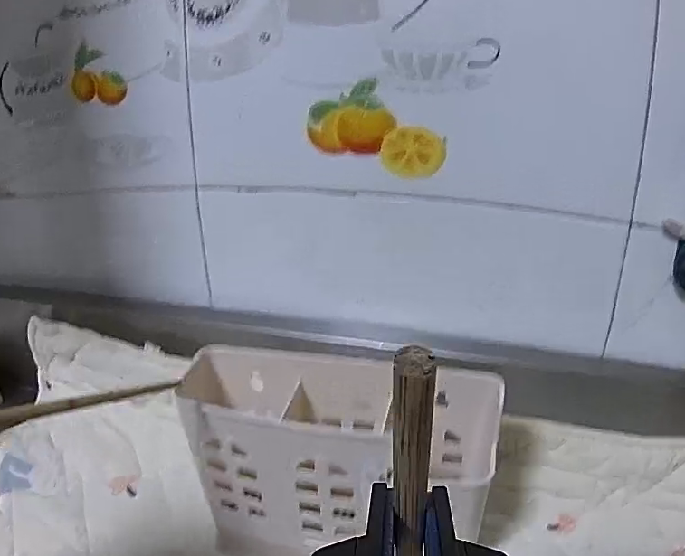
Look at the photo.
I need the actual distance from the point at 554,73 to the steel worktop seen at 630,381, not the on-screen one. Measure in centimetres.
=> They're about 22.9 cm apart.
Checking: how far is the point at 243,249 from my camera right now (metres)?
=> Roughly 0.456 m.
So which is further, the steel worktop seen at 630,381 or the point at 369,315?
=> The point at 369,315 is deeper.
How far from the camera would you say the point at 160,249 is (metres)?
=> Roughly 0.483 m.
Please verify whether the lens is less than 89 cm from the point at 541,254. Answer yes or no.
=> Yes
